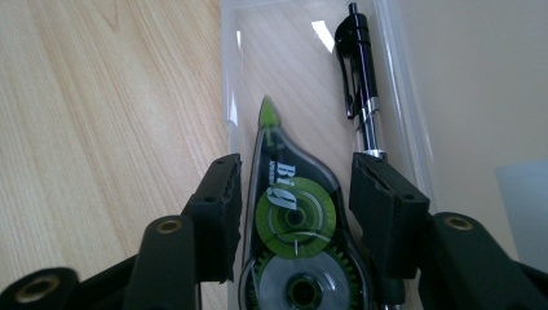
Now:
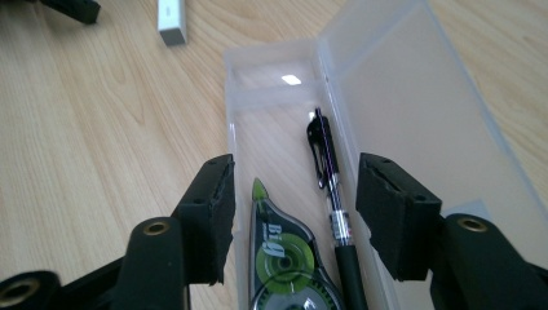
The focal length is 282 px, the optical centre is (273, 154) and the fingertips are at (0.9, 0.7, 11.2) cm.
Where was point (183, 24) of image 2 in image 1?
out of view
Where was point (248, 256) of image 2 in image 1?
[246, 204]
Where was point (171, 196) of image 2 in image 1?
[150, 123]
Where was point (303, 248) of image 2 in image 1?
[322, 200]
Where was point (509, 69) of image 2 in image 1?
out of view
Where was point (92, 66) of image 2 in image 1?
out of view
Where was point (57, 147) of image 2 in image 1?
[12, 58]
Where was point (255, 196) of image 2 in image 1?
[262, 123]
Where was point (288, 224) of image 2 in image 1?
[306, 165]
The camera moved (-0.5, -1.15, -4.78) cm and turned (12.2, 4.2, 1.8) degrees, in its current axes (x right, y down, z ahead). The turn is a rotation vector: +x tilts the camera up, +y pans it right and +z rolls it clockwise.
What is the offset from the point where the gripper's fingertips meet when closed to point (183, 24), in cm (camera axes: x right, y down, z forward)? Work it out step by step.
Same point in image 1: out of view, so can't triangulate
Depth ≈ 24.3 cm
Right of the camera = (x - centre x) * depth / focal length = (183 - 273) * 24.3 / 282 = -7.8 cm
Down from the camera = (y - centre y) * depth / focal length = (24 - 154) * 24.3 / 282 = -11.2 cm
Offset = (right, down, depth) - fingertips = (-7.8, -11.2, 24.3) - (0.9, 0.7, 11.2) = (-8.7, -11.9, 13.1) cm
Between the fingers? no
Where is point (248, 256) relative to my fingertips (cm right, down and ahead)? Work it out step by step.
Same point in image 1: (246, 204)
Lens distortion: small
With the camera's turn undone = (246, 204) rotated by (-12.2, -4.2, -1.8) degrees = (225, 272)
Shift in x = 225 - 248 = -23 px
Pixels from centre = 225 - 273 = -48 px
Depth = (focal length * move right - pixels from centre * move ahead) / shift = (282 * (-0.5) - (-48) * (-4.78)) / (-23) = (-141 - 229.44) / (-23) = -370.44 / (-23) = 16.1 cm
Right of the camera = (x - centre x) * depth / focal length = (248 - 273) * 16.1 / 282 = -1.4 cm
Down from the camera = (y - centre y) * depth / focal length = (256 - 154) * 16.1 / 282 = 5.8 cm
Offset = (right, down, depth) - fingertips = (-1.4, 5.8, 16.1) - (0.9, 0.7, 11.2) = (-2.3, 5.1, 4.9) cm
Between the fingers? no
